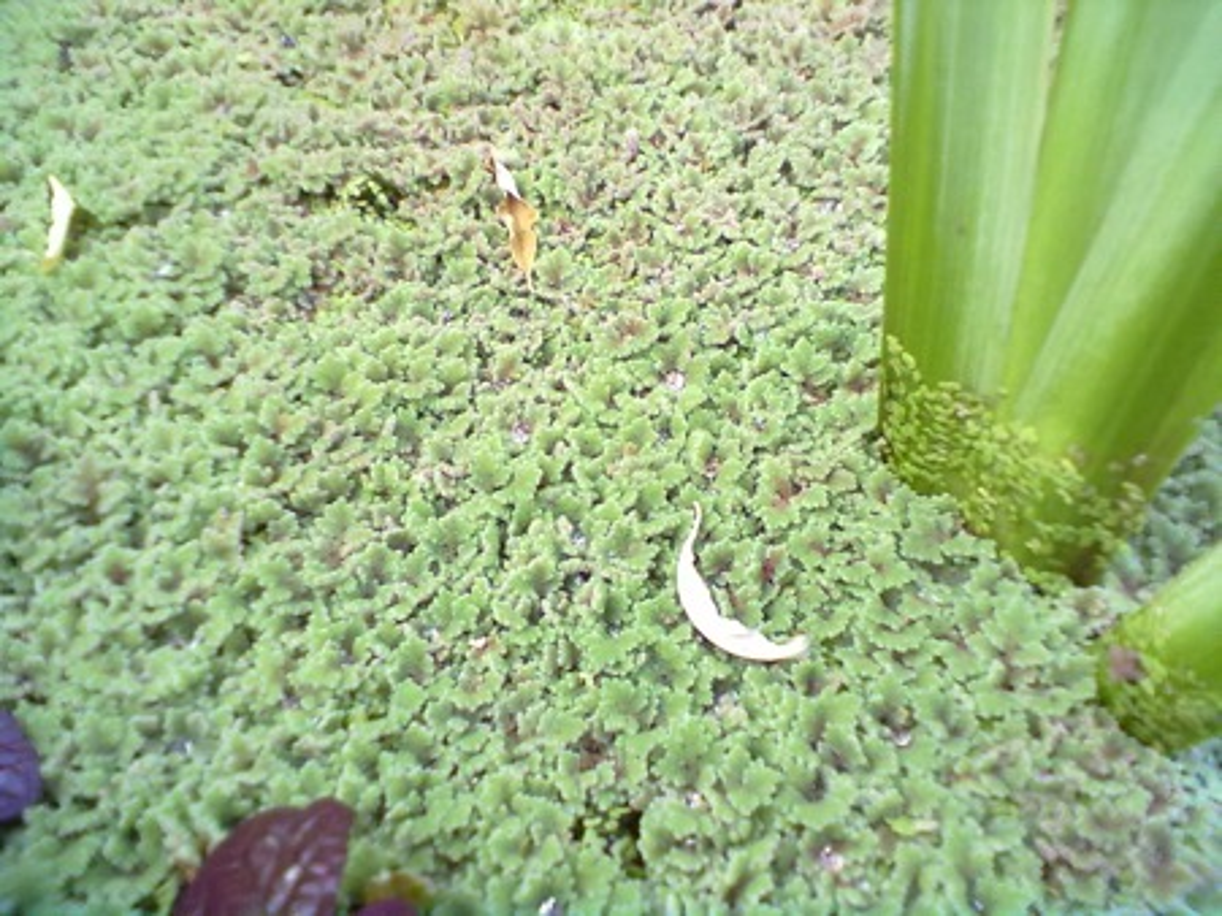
### I'm wondering how far pixel 489,445 is from the small dried leaf fragment at pixel 722,624.
69 mm.

### I'm wondering how far pixel 635,329 is from pixel 220,66.
139 mm.

### Say whether the small dried leaf fragment at pixel 722,624 sits closer to the lens than pixel 220,66 does.
Yes.

